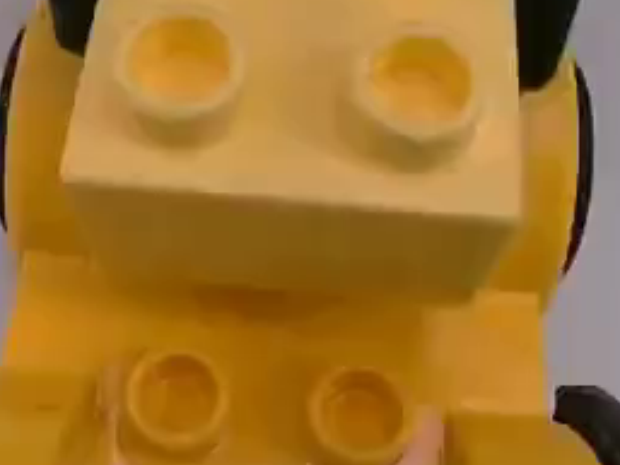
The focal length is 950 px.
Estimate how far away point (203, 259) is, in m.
0.080
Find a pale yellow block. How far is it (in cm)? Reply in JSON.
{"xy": [290, 172], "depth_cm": 7.0}
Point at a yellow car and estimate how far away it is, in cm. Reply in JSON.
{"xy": [273, 333], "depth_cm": 9.1}
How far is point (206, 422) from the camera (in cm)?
8.5
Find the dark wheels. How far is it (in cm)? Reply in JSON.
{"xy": [585, 174], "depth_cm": 10.1}
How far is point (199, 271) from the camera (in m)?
0.082
